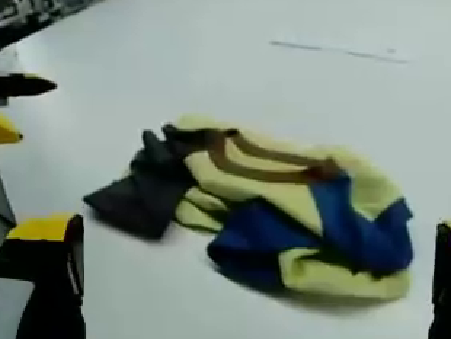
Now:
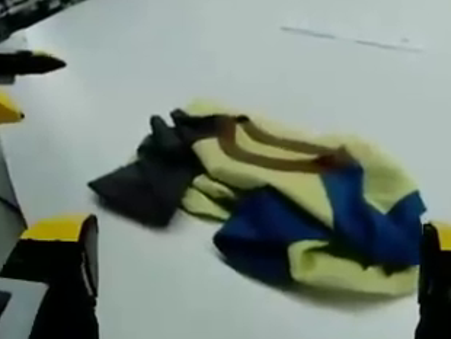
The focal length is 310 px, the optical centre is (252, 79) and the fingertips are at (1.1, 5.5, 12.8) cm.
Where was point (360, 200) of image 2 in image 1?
[348, 209]
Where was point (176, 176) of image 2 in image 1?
[169, 190]
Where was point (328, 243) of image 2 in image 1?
[317, 251]
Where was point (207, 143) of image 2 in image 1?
[198, 156]
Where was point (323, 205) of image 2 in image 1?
[312, 215]
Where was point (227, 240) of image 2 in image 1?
[220, 250]
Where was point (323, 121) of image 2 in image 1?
[312, 132]
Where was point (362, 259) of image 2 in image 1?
[352, 265]
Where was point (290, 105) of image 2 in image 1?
[279, 116]
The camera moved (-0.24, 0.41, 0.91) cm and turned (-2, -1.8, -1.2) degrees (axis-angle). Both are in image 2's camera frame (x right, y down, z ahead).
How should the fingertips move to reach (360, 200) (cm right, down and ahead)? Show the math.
In image 1: (348, 209)
Lens distortion: too large to triangulate
Estimated depth ≈ 21.4 cm
Right of the camera ≈ 8.3 cm
Down from the camera ≈ 9.3 cm
Offset = (right, down, depth) − fingertips = (8.3, 9.3, 21.4) − (1.1, 5.5, 12.8) = (7.2, 3.8, 8.6) cm
Between the fingers? no
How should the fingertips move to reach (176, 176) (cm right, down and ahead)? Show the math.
In image 1: (169, 190)
Lens distortion: too large to triangulate
Estimated depth ≈ 29.6 cm
Right of the camera ≈ -7.6 cm
Down from the camera ≈ 9.9 cm
Offset = (right, down, depth) − fingertips = (-7.6, 9.9, 29.6) − (1.1, 5.5, 12.8) = (-8.7, 4.4, 16.8) cm
Between the fingers? no
